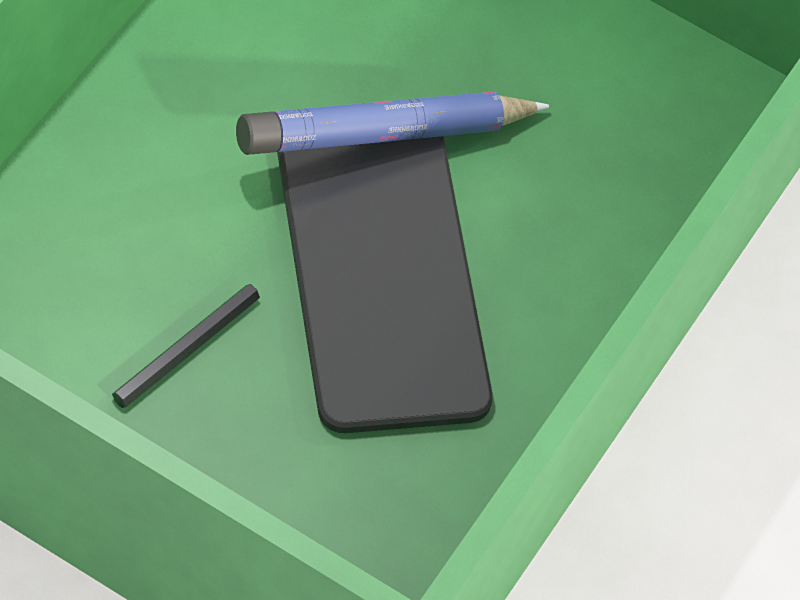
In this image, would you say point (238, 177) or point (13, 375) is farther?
point (238, 177)

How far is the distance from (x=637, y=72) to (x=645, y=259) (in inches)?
3.98

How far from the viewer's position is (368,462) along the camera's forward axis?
127.8 cm

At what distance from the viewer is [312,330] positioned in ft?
4.263

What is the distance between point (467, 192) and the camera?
4.443 ft

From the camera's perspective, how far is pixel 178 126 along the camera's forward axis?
1356 millimetres

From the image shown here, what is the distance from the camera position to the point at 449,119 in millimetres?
1345

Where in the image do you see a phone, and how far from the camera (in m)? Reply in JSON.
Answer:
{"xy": [385, 286], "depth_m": 1.315}

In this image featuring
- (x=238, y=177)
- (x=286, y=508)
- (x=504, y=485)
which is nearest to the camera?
(x=504, y=485)

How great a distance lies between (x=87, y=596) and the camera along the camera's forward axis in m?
1.236

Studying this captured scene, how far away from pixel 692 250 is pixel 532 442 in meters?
0.112

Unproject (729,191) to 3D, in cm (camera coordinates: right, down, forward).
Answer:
(13.2, -4.4, 122.7)

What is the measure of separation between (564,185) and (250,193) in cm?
14.0

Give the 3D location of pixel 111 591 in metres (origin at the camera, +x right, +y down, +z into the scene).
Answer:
(-0.117, 0.118, 1.238)

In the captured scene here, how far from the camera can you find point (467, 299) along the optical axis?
131.6 centimetres

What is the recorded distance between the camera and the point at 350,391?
4.218ft

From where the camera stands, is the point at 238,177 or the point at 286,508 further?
the point at 238,177

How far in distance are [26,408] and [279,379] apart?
166 millimetres
